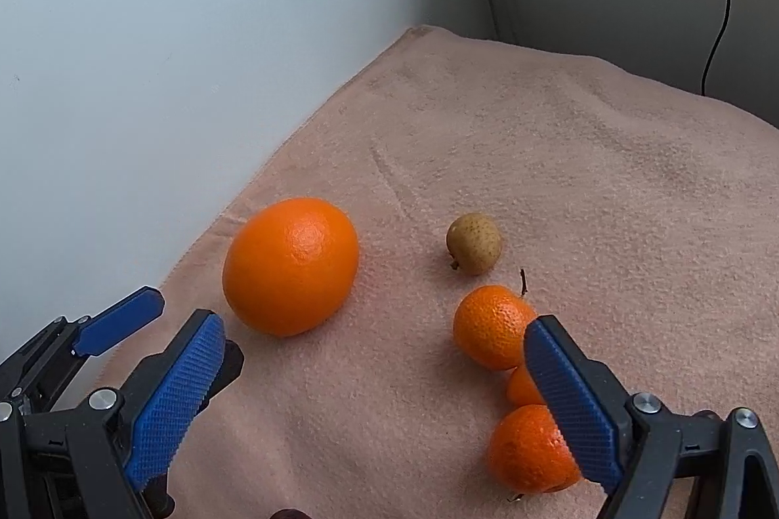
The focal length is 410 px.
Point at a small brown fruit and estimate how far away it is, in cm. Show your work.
Position in the image: (472, 240)
Endpoints: (467, 214), (483, 273)
Size in the image = √((483 - 467)² + (273 - 214)²) = 61 px
Real size ≈ 2.9 cm
Distance from the camera = focal length · real size / size in the image = 410 · 2.9 / 61 = 19.5 cm
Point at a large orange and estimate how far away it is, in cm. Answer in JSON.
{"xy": [290, 267], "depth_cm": 18.0}
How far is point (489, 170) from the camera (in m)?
0.23
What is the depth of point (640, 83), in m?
0.22
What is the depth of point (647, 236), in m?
0.17
